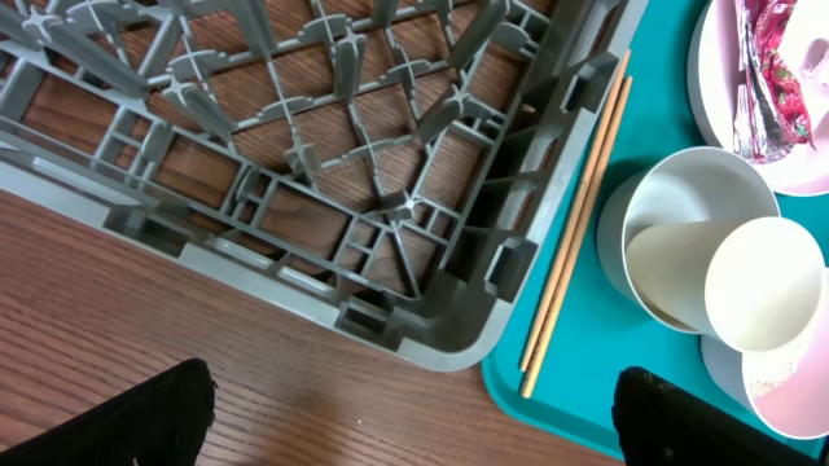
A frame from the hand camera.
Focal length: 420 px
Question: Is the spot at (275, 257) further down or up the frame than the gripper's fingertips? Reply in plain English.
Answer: In the frame, the spot at (275, 257) appears further up.

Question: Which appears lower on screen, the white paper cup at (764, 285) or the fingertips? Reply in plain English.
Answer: In the 2D image, the fingertips appear lower than the white paper cup at (764, 285).

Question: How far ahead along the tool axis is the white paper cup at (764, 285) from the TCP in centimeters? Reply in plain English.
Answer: Looking down the gripper's axis, the fingertips are behind the white paper cup at (764, 285) by 12.2 centimetres.

